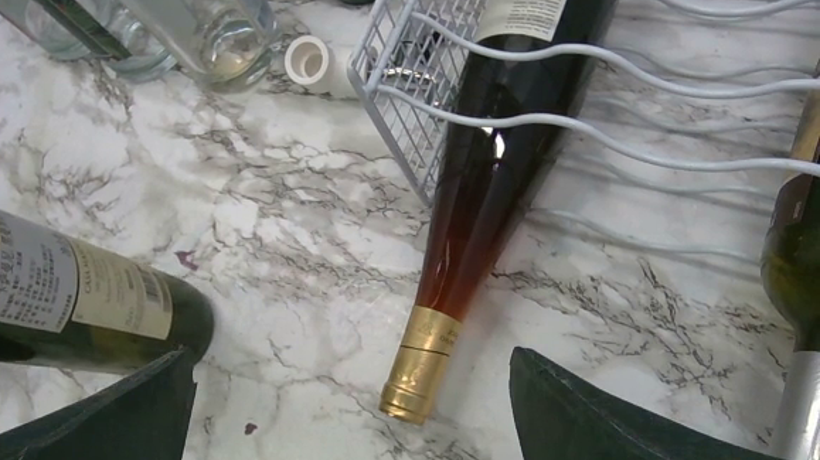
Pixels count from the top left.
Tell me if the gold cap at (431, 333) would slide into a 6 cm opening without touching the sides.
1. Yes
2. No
1.
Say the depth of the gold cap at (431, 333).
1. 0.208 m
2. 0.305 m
2.
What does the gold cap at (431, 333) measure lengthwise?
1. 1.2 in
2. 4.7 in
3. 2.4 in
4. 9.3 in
3.
